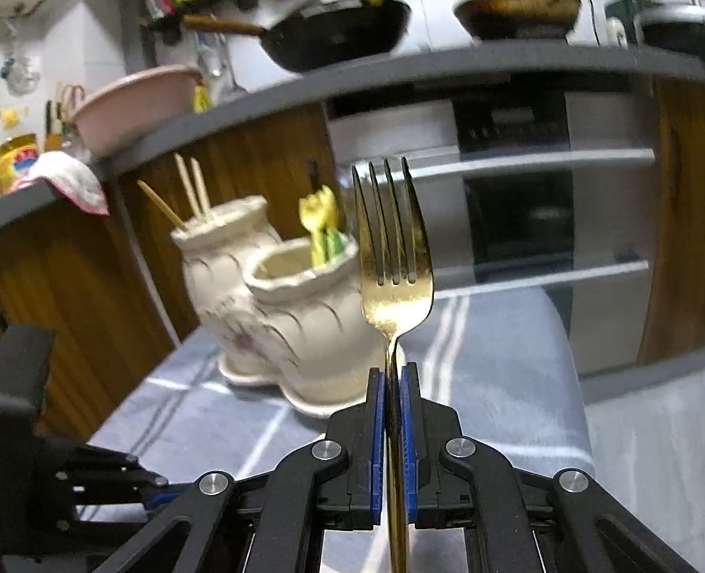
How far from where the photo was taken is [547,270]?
593 millimetres

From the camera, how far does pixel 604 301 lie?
59.9cm

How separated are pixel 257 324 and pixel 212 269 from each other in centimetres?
5.7

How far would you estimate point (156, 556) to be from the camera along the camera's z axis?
0.156 ft

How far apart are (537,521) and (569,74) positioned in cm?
64.8

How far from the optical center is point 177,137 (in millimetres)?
554

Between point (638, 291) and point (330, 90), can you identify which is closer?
point (330, 90)

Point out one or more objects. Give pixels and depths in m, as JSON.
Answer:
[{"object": "wok", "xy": [335, 34], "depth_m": 0.617}, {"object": "gold fork", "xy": [394, 265], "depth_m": 0.148}, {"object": "kitchen counter", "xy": [453, 69], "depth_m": 0.450}, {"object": "holder", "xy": [299, 318], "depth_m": 0.217}, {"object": "oven", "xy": [512, 194], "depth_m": 0.544}, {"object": "pink basin", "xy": [133, 105], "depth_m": 0.516}]

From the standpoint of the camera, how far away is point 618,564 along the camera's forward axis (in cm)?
3.9

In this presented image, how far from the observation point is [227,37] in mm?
949

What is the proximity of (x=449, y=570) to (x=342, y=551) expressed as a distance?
0.196 feet

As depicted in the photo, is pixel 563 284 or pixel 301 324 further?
pixel 563 284

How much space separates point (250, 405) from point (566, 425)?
25.0 centimetres

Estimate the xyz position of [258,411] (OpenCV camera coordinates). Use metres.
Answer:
(-0.082, 0.105, 0.290)

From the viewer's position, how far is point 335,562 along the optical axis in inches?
6.17

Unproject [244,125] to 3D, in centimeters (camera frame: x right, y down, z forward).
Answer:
(-18.8, -26.9, 55.7)

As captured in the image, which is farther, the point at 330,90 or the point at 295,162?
the point at 295,162

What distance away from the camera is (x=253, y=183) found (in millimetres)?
602
